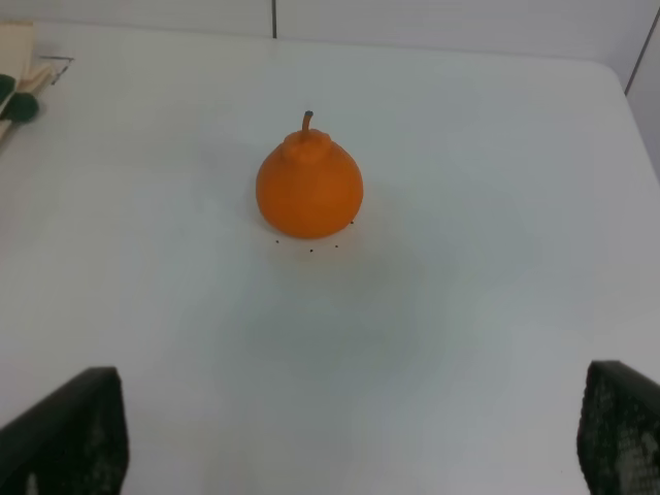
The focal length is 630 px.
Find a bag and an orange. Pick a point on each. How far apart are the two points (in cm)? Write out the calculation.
Bag: pixel (15, 53), depth: about 61.3 cm
Orange: pixel (310, 186), depth: about 46.3 cm
Offset across the image: about 32.3 cm
Depth offset = 61.3 - 46.3 = 15.0 cm
Straight-line distance = sqrt(offset across the image^2 + depth offset^2) = sqrt(32.3^2 + 15.0^2) = 35.6 cm
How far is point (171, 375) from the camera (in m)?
0.420
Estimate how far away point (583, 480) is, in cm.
38.0
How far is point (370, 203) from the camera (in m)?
0.533
